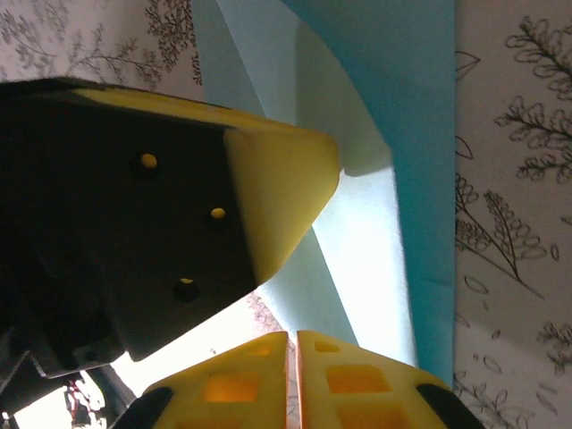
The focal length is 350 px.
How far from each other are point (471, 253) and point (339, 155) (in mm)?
47

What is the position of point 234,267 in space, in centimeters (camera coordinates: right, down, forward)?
(-1.2, 1.2, 7.8)

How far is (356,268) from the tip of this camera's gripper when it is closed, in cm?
3.6

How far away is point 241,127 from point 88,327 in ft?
0.20

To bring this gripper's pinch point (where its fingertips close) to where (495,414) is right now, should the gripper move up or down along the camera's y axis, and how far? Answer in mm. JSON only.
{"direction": "down", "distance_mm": 22}

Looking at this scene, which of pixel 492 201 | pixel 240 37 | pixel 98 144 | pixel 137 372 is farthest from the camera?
pixel 137 372

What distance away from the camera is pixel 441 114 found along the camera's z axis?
0.09m

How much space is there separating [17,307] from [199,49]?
10.9 cm

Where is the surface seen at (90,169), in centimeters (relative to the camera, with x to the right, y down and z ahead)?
(-3.6, -0.8, 6.3)

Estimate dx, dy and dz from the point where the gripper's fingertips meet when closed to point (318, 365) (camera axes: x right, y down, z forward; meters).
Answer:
(0.005, -0.005, -0.023)

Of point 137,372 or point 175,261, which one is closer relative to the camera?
point 175,261

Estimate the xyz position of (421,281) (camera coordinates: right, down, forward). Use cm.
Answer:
(3.9, 2.0, 10.3)

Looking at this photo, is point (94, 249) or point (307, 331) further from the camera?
point (307, 331)

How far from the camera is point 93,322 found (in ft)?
0.28

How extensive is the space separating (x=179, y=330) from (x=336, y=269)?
0.06 m

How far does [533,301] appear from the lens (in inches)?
3.38

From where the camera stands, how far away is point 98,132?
6.1 cm

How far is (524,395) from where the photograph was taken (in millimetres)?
93

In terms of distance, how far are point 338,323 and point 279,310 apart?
29 mm

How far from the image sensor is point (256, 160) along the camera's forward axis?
2.81 inches

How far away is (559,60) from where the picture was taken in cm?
7.2

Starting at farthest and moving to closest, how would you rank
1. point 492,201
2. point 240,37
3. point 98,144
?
point 240,37, point 492,201, point 98,144

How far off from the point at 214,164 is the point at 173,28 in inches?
4.21

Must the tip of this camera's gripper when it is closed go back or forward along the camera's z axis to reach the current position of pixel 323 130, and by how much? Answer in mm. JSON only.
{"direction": "forward", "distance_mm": 18}

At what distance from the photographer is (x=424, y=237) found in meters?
0.10

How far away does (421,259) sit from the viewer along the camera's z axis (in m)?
0.10

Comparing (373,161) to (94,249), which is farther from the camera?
(373,161)
